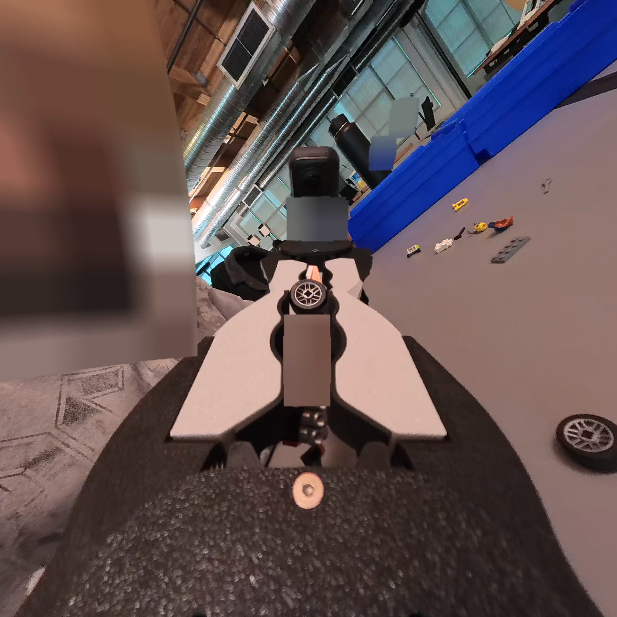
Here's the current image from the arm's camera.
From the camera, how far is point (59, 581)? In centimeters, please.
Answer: About 4.2 centimeters from the camera.
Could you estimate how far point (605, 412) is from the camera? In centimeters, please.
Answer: It's about 11.6 centimeters away.
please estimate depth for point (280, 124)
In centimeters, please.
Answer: Somewhere near 495.2 centimeters.
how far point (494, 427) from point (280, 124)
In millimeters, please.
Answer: Close to 6064 millimeters.
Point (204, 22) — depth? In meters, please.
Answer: About 2.933 meters.
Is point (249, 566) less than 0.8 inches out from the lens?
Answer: No.
